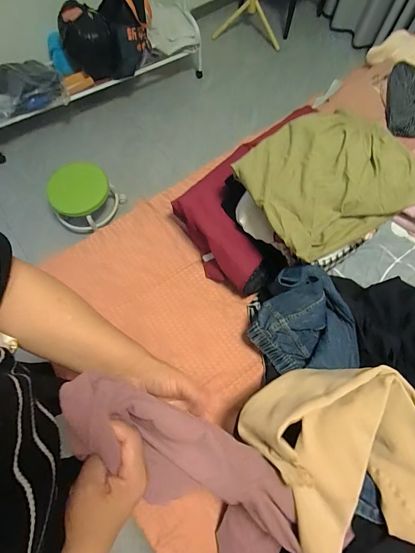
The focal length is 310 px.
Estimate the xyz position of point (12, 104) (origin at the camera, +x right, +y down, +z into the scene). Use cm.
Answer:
(-96.7, -86.2, 147.5)

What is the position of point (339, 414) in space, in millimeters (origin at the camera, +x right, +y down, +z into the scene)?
(231, 239, 550)

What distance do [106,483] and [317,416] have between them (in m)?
0.385

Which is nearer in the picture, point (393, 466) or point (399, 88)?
point (393, 466)

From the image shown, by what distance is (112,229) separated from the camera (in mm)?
876

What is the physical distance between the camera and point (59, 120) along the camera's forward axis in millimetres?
1713

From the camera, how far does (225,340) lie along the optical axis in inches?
30.85

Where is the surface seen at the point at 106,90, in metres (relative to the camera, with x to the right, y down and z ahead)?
(-0.556, -1.035, 1.630)

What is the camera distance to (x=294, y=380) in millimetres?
584

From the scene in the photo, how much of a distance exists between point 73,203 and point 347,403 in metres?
1.230

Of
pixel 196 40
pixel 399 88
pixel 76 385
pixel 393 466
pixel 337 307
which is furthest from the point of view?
pixel 196 40

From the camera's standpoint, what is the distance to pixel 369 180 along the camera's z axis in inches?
22.61

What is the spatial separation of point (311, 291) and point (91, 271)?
570 mm

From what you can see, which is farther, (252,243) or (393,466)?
(252,243)

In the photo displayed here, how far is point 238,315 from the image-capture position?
810 mm

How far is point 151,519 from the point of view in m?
0.672

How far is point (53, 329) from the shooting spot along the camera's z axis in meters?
0.368

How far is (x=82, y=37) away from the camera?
139.7 centimetres

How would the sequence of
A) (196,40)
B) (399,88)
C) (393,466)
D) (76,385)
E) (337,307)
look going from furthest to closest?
(196,40)
(399,88)
(337,307)
(393,466)
(76,385)

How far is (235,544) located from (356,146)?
793 millimetres

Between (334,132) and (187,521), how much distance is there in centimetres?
84.4

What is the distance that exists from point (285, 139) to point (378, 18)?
1.774m

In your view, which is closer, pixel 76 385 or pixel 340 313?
pixel 76 385
